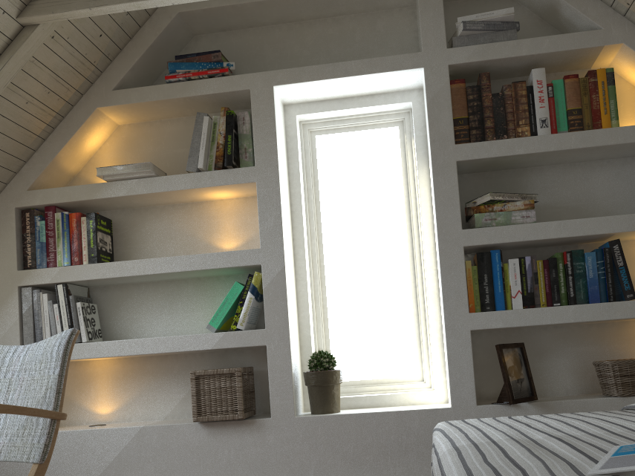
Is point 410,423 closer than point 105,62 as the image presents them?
Yes

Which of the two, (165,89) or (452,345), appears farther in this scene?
(165,89)

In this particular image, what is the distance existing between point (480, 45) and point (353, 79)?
1.66 ft

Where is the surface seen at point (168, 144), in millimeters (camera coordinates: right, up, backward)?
(-656, 406, -2967)

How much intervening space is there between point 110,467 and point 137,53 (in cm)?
170

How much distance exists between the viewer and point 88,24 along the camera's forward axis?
2.60 meters

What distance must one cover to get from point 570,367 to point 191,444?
154cm

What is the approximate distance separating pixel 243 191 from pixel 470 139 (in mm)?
943

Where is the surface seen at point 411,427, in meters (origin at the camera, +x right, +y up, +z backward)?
(0.36, -0.71, -2.40)

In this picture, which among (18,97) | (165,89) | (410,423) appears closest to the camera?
(410,423)

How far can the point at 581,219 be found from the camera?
2442mm

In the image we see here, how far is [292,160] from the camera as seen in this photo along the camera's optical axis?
2.87m

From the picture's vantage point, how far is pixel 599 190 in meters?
2.65

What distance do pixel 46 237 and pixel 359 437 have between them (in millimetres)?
1542

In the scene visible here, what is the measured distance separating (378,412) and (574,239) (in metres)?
1.01

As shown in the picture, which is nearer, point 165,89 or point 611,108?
point 611,108

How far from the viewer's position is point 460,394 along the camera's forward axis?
94.3 inches

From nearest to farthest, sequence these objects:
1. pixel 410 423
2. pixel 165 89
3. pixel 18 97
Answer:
pixel 410 423 → pixel 18 97 → pixel 165 89

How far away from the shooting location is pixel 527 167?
2.71 meters

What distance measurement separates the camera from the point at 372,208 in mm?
2942

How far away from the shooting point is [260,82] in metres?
2.73

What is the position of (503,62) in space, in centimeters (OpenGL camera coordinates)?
(73, 68, -264)

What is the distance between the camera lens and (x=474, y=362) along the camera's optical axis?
260cm
